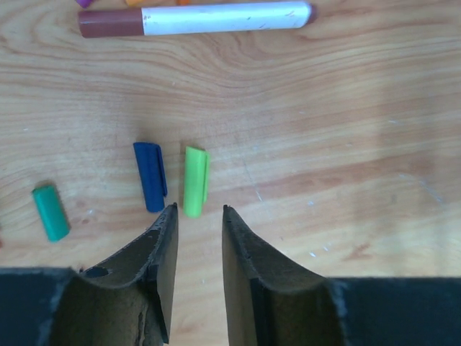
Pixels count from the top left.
Question: What's the minimum gripper opening that fits around the green cap seen at (197, 156) in centimetres?
Answer: around 1.4 cm

Question: The green cap seen at (197, 156), length end to end in centimetres?
Answer: around 4.1 cm

Question: I want to know how far the blue cap seen at (148, 151) is from the camera. I need it in centimetres.
Answer: around 17.0 cm

